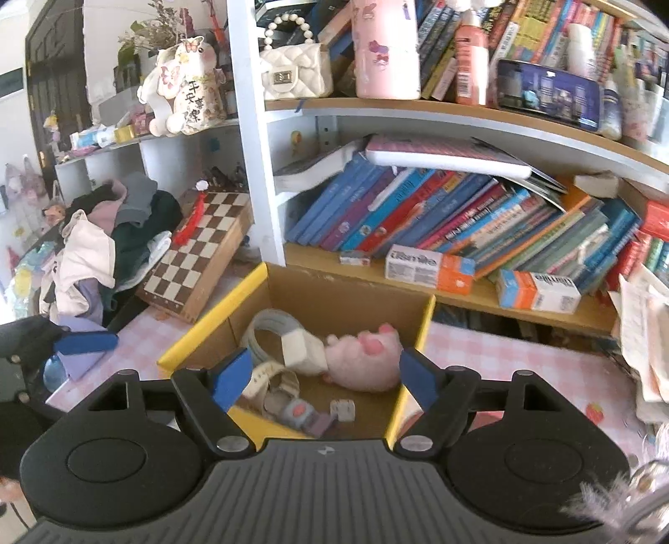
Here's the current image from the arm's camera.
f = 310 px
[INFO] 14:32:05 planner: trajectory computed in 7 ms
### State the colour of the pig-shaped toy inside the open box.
The pig-shaped toy is pink.

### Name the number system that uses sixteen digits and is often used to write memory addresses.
Hexadecimal

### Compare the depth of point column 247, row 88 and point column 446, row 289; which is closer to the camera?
It's point column 247, row 88.

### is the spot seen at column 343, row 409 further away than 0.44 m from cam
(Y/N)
N

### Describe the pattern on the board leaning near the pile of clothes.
It has a checkerboard pattern of dark and light squares.

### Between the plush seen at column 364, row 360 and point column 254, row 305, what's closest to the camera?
The nearer one is the plush seen at column 364, row 360.

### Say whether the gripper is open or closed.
The gripper is open.

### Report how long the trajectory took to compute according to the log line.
The trajectory took 7 ms to compute.

